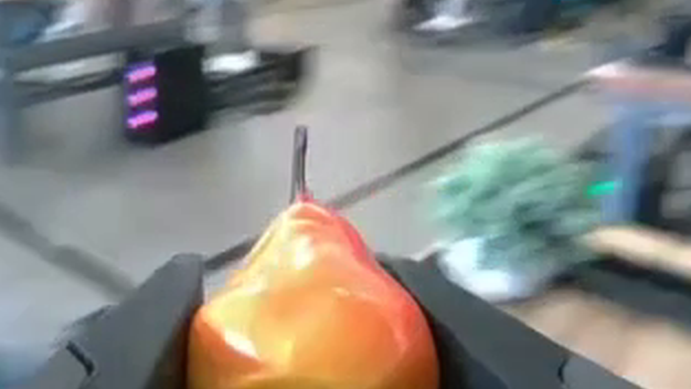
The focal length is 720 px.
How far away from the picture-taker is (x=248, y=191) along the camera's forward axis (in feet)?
10.808

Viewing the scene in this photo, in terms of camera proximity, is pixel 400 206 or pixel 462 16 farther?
pixel 462 16

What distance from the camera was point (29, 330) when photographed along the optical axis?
2131 mm

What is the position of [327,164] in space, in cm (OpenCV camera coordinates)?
(-10.1, -15.2, 368.3)

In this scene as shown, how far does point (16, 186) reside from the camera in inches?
125.57

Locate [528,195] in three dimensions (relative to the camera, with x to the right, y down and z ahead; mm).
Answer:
(159, 1, 669)

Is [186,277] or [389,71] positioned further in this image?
[389,71]

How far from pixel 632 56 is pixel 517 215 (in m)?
1.422

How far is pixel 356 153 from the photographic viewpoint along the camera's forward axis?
12.597ft

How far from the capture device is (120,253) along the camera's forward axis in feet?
8.701

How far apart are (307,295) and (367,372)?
0.038 feet

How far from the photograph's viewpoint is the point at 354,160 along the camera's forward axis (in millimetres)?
3733

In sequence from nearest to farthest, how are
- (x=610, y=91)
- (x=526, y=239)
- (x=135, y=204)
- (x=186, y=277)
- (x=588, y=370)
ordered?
1. (x=588, y=370)
2. (x=186, y=277)
3. (x=526, y=239)
4. (x=610, y=91)
5. (x=135, y=204)

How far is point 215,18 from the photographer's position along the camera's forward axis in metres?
4.828

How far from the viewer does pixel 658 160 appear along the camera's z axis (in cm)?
202.6

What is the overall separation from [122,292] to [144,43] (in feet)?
6.412

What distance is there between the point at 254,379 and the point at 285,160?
3.633 metres

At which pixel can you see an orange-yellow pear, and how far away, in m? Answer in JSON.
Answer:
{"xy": [307, 354], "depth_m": 0.081}
